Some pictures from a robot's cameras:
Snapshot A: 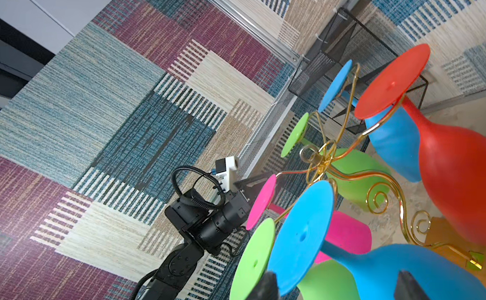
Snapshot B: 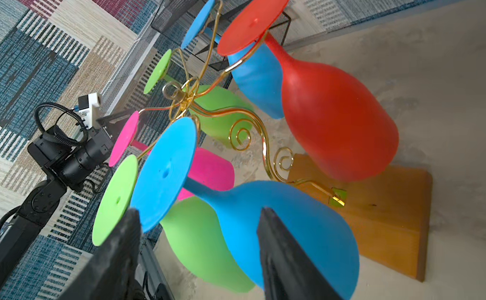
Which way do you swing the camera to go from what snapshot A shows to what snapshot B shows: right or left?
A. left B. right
B
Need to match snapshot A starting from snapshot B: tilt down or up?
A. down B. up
B
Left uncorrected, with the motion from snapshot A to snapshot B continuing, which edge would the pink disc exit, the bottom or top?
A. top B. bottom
A
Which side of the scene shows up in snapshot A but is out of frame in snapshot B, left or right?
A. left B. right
A
